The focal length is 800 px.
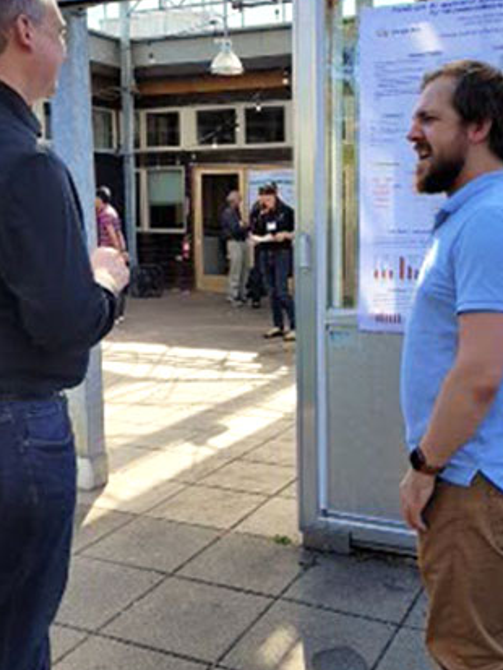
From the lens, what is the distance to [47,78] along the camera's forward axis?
1.74 meters

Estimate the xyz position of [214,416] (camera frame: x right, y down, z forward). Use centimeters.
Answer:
(-26, 58, 579)

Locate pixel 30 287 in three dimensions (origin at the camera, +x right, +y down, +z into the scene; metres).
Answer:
(-0.42, -0.09, 1.55)

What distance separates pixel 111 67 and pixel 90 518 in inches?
449

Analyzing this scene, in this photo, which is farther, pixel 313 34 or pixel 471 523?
pixel 313 34

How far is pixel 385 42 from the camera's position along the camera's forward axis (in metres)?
2.98

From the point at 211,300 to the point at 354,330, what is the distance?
9993mm

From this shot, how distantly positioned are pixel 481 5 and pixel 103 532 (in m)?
2.70

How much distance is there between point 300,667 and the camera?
2543mm

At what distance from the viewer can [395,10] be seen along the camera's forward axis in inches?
116

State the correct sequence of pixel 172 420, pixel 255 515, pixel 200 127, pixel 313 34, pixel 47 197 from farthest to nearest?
1. pixel 200 127
2. pixel 172 420
3. pixel 255 515
4. pixel 313 34
5. pixel 47 197

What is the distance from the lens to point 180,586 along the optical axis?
313 centimetres

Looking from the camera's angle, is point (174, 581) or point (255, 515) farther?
point (255, 515)

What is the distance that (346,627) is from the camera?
9.14 feet

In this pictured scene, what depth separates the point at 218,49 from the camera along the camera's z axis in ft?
42.3

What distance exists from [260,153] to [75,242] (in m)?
12.3

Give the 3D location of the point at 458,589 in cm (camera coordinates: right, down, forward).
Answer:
(41, 51, 158)

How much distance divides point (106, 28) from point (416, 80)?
11.8m

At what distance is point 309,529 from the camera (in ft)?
11.2

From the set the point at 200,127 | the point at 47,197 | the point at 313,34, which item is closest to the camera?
the point at 47,197

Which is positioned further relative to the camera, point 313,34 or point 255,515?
point 255,515

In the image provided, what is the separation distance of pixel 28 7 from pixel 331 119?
5.64 ft

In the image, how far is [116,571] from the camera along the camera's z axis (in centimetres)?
328
